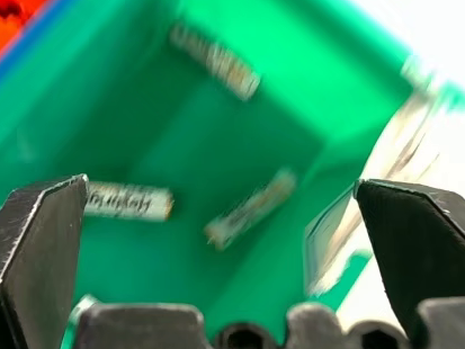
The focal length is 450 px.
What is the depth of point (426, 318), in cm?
5.3
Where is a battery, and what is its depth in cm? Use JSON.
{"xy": [223, 229], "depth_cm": 19.9}
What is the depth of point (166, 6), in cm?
17.8
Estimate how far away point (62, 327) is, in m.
0.080
